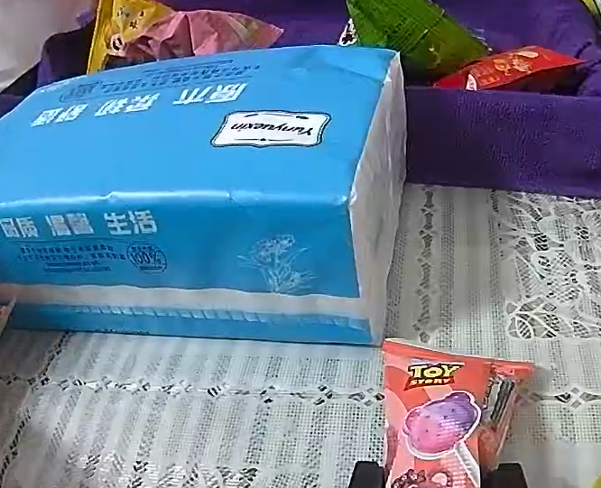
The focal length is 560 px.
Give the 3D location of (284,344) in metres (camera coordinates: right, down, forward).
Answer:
(-0.005, 0.028, 0.157)

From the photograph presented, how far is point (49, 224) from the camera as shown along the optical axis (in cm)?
14.2

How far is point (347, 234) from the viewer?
4.75 inches

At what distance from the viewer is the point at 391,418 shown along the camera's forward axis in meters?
0.111

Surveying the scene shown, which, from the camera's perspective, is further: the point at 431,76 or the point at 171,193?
the point at 431,76

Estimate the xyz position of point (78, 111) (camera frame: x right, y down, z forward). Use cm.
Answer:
(-7.3, -4.4, 16.8)

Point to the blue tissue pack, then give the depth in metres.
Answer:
[174, 197], 0.127 metres

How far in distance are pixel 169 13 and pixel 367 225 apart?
0.839 feet

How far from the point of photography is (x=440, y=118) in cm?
19.0

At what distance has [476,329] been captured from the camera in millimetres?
149

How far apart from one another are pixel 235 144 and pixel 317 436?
0.074 m

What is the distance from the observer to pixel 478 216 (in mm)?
188

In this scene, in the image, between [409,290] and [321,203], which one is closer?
[321,203]

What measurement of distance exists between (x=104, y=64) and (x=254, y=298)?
0.255m

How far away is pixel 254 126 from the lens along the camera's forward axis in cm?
13.7

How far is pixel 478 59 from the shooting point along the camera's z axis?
21.4 cm

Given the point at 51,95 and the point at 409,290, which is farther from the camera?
the point at 51,95

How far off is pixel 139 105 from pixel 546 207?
0.465 feet
